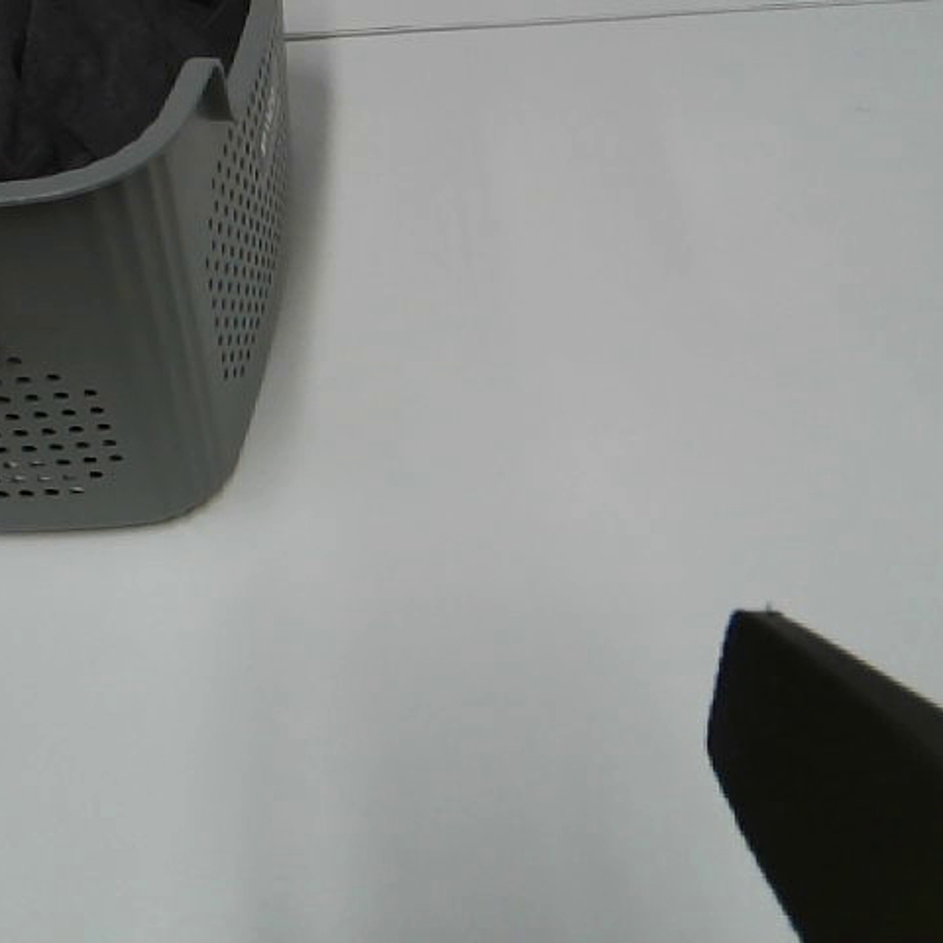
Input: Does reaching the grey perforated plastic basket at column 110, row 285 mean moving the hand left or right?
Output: left
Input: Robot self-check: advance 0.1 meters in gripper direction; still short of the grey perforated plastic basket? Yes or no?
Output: Yes
